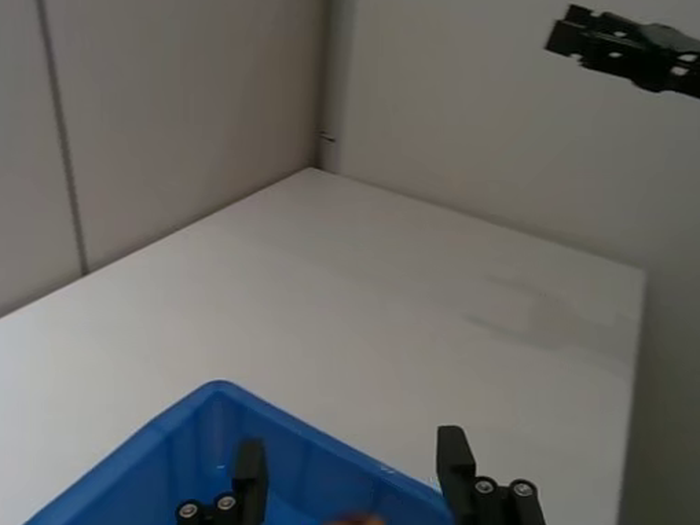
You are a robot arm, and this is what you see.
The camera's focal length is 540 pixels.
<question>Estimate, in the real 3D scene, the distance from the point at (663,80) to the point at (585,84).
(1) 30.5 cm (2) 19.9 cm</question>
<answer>1</answer>
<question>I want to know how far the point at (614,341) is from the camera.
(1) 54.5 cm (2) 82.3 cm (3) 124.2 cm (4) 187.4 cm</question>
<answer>1</answer>
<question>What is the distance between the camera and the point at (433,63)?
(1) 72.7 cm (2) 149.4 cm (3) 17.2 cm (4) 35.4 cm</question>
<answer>1</answer>
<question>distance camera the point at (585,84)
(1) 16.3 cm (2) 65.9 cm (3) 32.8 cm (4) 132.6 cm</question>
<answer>2</answer>
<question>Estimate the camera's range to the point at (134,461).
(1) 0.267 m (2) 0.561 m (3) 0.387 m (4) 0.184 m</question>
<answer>1</answer>
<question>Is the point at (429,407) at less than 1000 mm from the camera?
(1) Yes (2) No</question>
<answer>1</answer>
